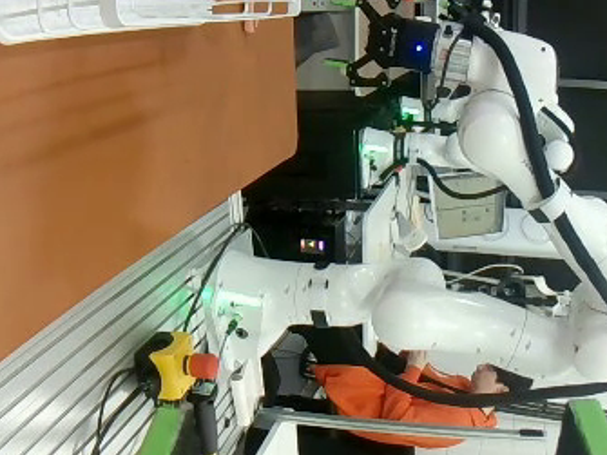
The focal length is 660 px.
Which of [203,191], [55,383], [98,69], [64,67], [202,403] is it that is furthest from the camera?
[202,403]

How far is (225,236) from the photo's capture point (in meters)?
1.18

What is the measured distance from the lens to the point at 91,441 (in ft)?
2.56

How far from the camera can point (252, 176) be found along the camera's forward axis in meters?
1.05

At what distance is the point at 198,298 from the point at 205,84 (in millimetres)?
363

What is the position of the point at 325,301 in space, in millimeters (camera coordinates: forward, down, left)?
(1081, 123, -35)

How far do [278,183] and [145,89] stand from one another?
1551 mm

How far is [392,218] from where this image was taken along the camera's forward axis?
2597 mm

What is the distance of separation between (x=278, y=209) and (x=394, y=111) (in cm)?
61.9

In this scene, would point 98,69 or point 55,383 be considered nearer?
point 98,69

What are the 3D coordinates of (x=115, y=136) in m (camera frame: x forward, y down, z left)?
(0.671, -0.095, 0.200)

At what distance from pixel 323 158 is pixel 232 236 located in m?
0.99

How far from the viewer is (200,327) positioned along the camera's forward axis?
106.6 centimetres

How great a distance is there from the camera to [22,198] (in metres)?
0.53

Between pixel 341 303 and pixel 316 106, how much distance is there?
1.25m

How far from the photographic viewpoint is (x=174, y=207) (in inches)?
31.93

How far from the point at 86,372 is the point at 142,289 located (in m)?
0.17

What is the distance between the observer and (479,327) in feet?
3.12

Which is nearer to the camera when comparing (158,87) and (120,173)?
(120,173)

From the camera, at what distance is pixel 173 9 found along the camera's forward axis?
764 mm

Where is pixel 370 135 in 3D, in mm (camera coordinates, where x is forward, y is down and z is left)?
(2157, -307, -220)

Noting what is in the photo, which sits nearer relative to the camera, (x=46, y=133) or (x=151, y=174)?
(x=46, y=133)

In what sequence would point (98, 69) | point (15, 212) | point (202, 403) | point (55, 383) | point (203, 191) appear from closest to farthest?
point (15, 212), point (98, 69), point (55, 383), point (203, 191), point (202, 403)
